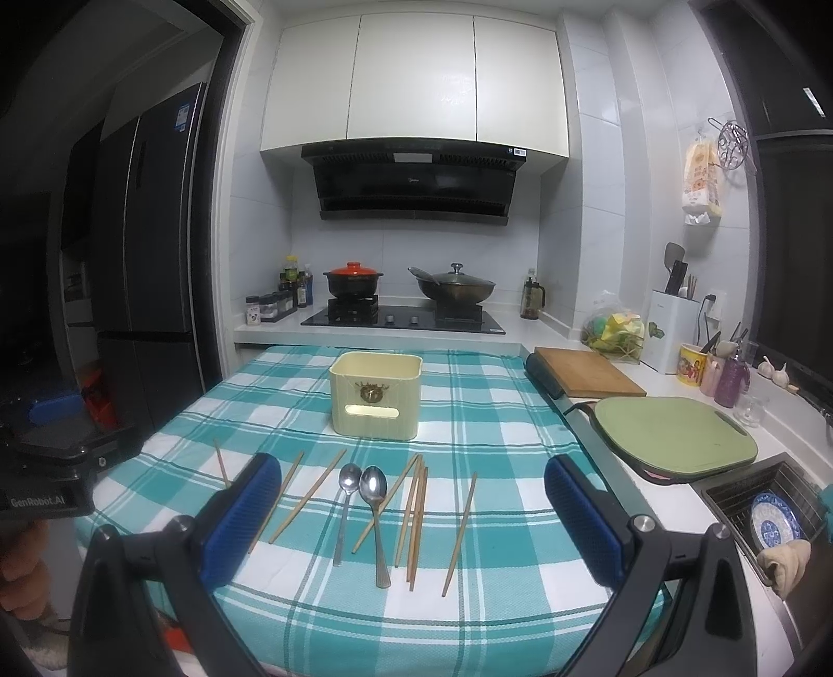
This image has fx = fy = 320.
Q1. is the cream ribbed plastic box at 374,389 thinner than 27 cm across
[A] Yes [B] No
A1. A

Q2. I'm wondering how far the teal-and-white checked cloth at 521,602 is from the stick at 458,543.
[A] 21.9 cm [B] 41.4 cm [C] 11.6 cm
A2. C

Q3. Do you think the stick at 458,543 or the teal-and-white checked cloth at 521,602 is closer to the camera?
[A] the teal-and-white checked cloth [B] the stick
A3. A

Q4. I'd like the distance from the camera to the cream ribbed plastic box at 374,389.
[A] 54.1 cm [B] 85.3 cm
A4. A

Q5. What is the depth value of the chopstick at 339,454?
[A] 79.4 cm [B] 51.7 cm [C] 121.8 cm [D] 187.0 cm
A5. B

